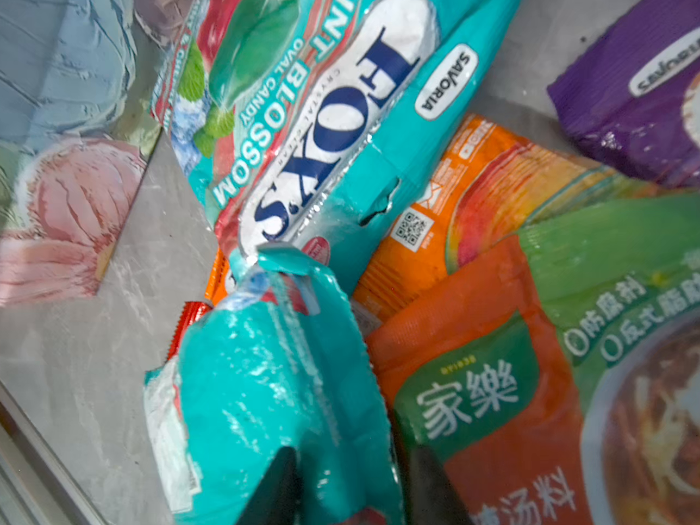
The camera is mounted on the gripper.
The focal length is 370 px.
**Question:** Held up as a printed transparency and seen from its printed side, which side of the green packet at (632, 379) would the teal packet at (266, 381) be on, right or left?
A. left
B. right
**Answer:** A

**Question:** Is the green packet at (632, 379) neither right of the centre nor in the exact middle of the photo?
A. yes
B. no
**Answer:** B

